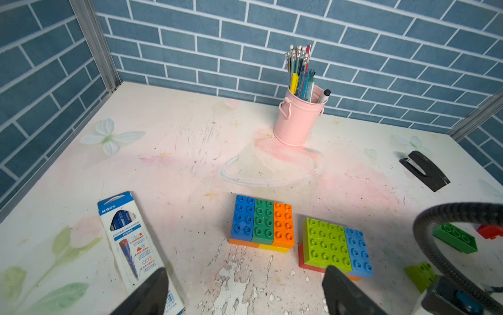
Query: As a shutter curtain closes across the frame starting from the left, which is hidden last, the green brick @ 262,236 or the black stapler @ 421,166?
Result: the black stapler
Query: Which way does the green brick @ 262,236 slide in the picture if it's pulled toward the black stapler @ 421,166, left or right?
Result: right
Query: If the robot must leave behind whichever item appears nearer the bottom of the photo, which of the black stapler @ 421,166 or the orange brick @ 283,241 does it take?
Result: the black stapler
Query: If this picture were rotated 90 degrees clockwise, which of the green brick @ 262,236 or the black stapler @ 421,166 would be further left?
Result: the green brick
